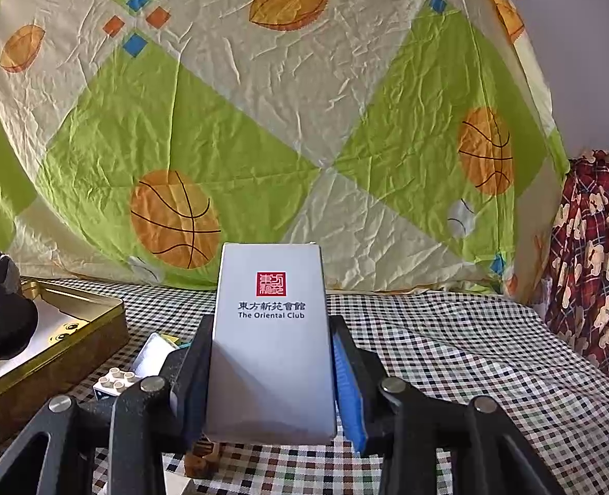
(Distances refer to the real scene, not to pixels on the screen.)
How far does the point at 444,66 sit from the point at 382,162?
225 millimetres

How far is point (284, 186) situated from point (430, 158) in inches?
9.84

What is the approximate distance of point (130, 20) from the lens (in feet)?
1.280

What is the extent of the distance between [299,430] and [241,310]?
47mm

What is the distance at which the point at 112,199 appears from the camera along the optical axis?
453 mm

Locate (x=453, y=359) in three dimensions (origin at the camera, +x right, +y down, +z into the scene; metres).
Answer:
(0.178, 0.131, 0.330)

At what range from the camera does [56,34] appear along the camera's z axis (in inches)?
14.47

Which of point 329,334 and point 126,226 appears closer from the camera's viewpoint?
point 329,334

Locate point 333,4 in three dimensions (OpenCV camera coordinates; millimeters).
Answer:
(62, -413, 426)

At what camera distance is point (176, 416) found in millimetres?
67

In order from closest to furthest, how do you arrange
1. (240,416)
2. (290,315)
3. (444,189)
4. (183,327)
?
(240,416), (290,315), (183,327), (444,189)

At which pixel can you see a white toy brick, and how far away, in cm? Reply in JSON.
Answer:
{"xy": [116, 380], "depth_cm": 20.4}

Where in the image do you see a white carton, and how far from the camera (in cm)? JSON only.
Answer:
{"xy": [273, 341], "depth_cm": 10.3}

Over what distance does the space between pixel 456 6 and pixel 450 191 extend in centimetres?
38.0

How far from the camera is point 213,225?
18.81 inches

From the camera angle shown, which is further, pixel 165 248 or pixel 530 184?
pixel 530 184

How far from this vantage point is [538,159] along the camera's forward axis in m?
0.524

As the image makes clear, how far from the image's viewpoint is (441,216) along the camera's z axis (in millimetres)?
506

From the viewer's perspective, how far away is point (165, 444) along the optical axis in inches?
2.45
